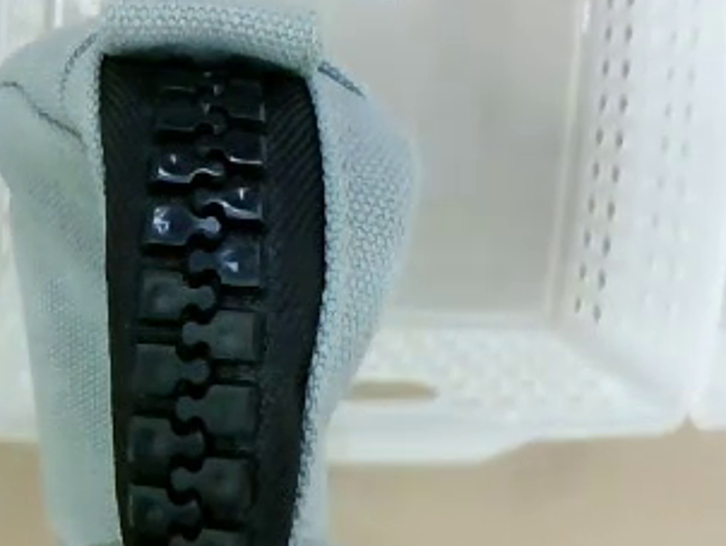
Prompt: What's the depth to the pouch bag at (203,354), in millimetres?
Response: Looks like 85mm.

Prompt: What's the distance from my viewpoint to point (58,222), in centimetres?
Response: 12.1cm or so.

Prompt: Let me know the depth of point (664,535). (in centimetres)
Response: Its depth is about 37.4cm.

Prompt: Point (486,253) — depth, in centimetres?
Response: Its depth is about 31.3cm.

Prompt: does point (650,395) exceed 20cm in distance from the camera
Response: yes

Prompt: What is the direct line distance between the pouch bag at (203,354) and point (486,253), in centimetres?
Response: Straight line: 23.6cm.

